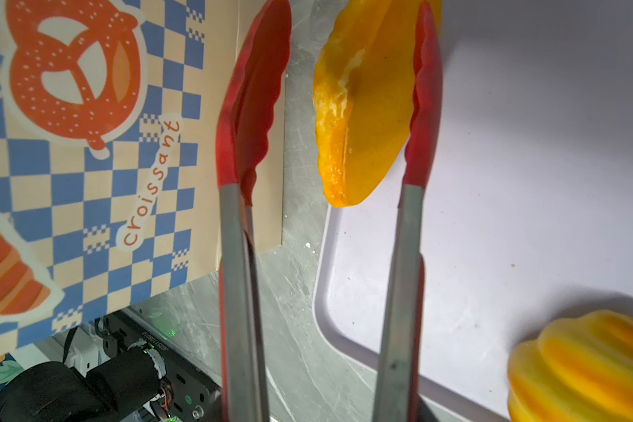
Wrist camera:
> If pixels are streamed from the bottom row upward, does the striped croissant at pixel (590, 395) arrive before the flat orange bread at pixel (367, 97)?
A. yes
B. no
A.
> Which way do you tap the flat orange bread at pixel (367, 97), left or right in this view, to open the gap between it and the striped croissant at pixel (590, 395)?
A. right
B. left
B.
> After a left-right flip of the image, is the flat orange bread at pixel (367, 97) to the right or left of the striped croissant at pixel (590, 395)?
A. left
B. right
B.
